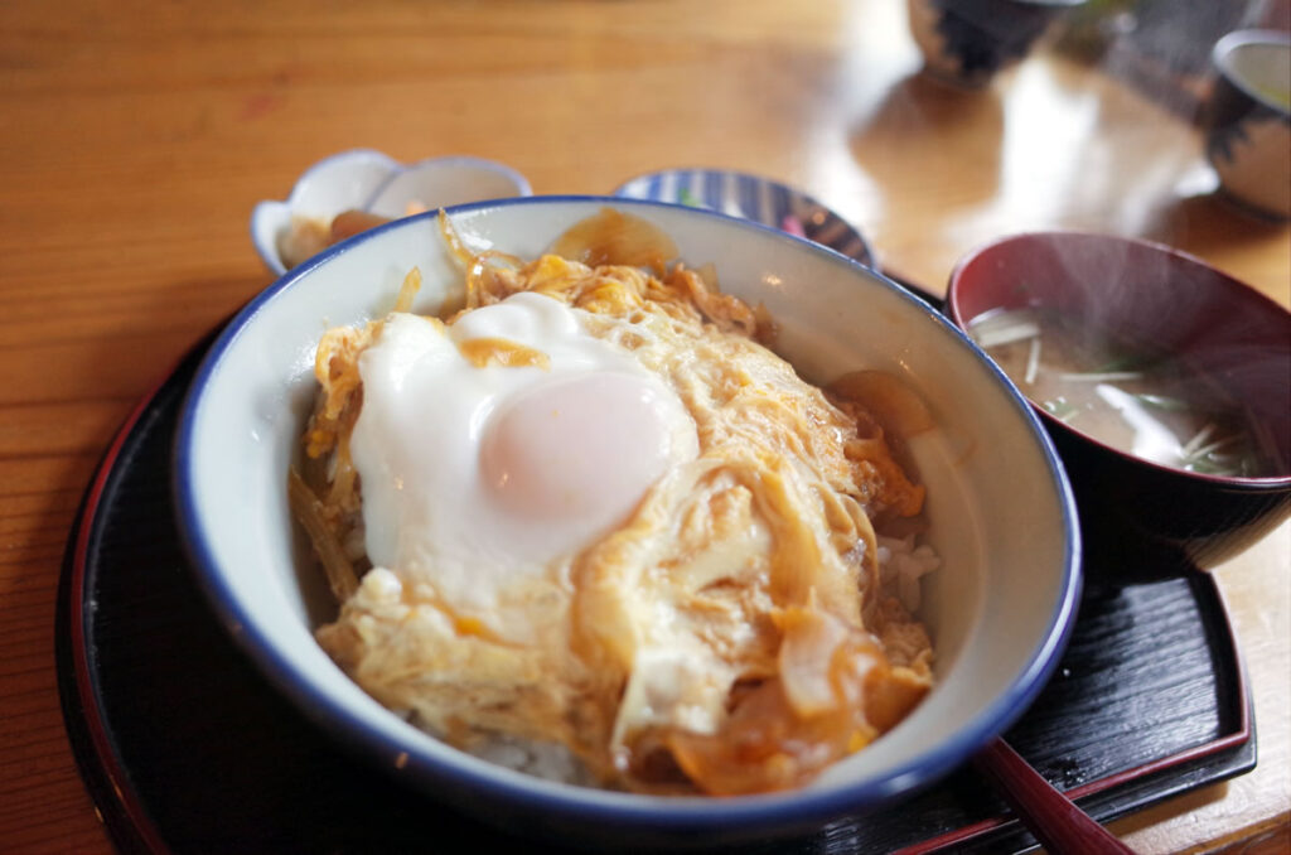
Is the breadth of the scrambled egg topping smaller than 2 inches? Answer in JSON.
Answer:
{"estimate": false}
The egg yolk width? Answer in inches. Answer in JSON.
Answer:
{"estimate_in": 1.7}
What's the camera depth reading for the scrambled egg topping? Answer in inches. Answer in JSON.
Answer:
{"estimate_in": 8.6}
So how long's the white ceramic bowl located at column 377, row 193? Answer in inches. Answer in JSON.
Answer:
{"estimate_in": 4.1}
